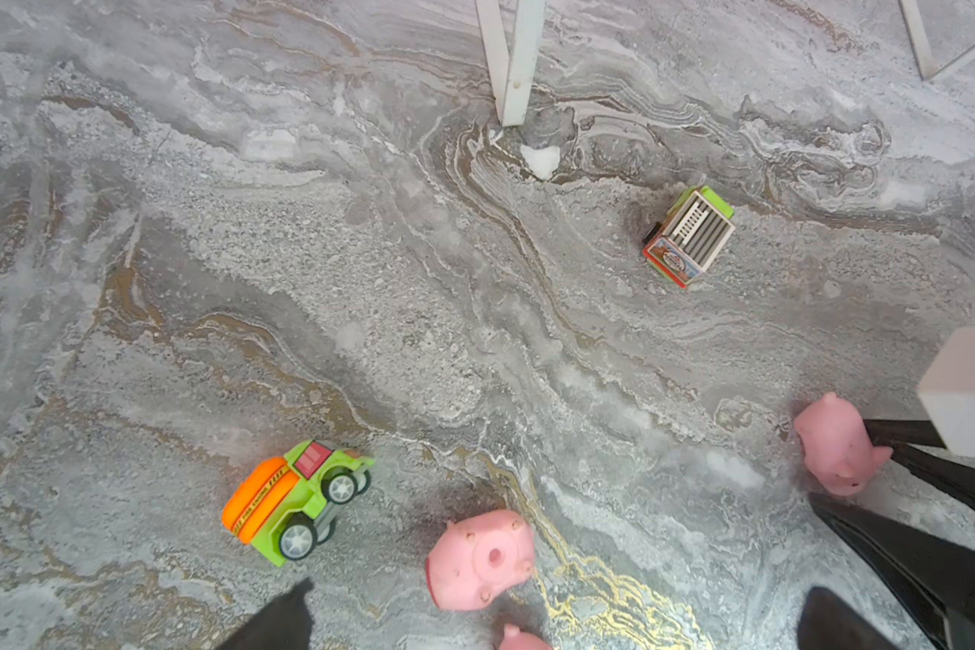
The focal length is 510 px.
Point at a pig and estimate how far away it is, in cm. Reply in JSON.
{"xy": [842, 459], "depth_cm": 24.8}
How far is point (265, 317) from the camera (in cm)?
22.5
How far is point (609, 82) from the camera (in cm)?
28.2
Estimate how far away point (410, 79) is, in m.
0.258
